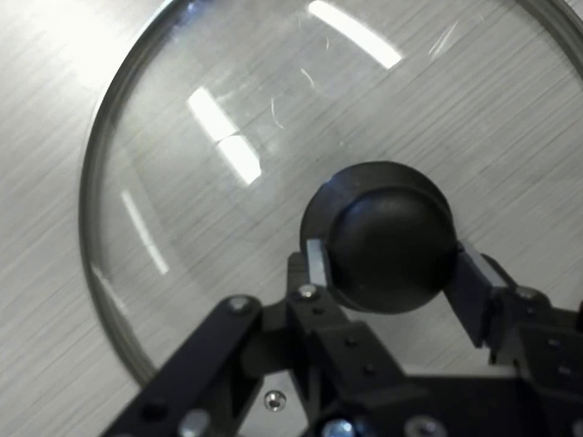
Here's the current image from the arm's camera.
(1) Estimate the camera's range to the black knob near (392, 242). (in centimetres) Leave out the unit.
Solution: 16.2
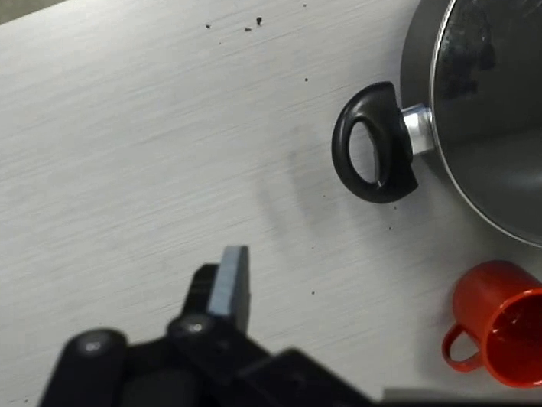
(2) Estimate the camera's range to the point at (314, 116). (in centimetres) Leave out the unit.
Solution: 48.2
